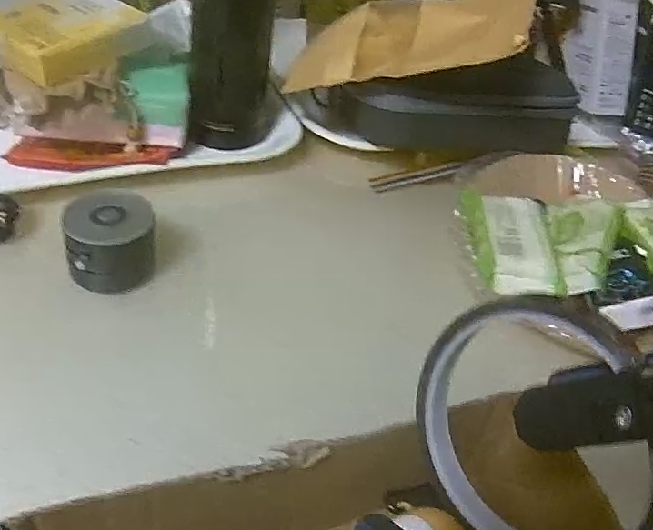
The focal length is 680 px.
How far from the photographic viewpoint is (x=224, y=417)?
1.136 ft

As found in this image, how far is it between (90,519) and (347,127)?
16.91 inches

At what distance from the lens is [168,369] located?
0.365m

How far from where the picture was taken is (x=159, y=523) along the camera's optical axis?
0.238 m

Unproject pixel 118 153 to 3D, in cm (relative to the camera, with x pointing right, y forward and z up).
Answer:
(-15.8, 50.6, 9.0)

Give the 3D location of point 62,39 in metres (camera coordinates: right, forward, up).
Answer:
(-0.183, 0.450, 0.171)

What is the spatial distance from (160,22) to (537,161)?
333mm

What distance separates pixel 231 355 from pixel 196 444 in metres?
0.065

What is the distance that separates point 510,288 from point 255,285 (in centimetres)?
16.6

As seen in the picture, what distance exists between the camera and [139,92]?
0.485m

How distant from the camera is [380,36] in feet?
1.719

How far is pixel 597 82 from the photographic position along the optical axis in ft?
2.197

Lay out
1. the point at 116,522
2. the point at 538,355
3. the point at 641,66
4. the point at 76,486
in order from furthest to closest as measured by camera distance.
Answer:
the point at 641,66, the point at 538,355, the point at 76,486, the point at 116,522

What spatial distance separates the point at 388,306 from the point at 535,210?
13.7cm

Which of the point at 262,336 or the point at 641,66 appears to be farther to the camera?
the point at 641,66

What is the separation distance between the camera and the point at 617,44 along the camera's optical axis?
25.56 inches

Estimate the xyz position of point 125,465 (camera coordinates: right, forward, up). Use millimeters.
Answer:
(-98, 312, -99)

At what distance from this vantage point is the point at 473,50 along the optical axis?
0.462 meters

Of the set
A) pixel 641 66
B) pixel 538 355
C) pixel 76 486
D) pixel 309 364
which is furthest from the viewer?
pixel 641 66

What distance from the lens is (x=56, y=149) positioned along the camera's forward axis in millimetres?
502

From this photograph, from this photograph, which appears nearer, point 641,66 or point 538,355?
point 538,355

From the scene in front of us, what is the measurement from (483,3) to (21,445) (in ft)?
1.574

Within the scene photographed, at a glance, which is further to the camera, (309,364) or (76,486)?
(309,364)
